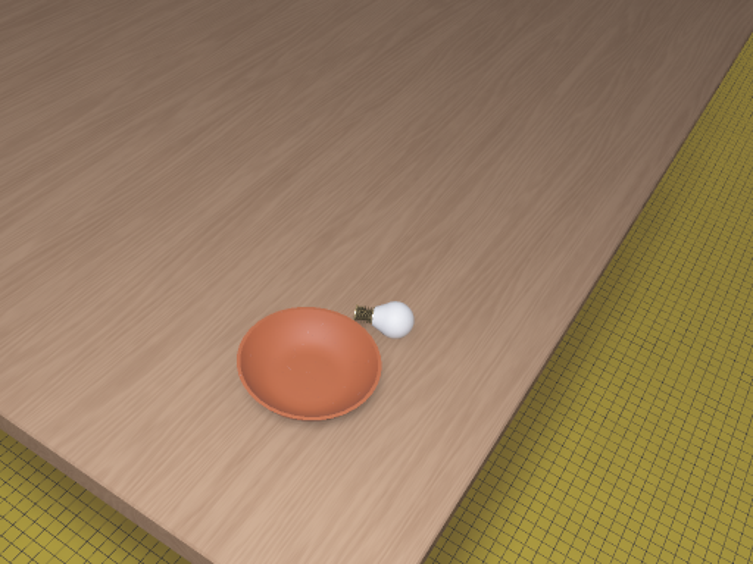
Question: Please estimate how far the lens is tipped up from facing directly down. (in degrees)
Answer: 45°

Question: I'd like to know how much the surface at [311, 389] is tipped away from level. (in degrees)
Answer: 0°

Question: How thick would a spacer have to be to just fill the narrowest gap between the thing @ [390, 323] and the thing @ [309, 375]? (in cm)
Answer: 1.3 centimeters

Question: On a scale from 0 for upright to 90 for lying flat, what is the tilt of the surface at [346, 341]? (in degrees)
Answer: 46°

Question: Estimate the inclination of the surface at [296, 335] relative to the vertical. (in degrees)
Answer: 52°

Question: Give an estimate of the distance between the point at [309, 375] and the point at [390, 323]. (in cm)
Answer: 8.6 centimeters

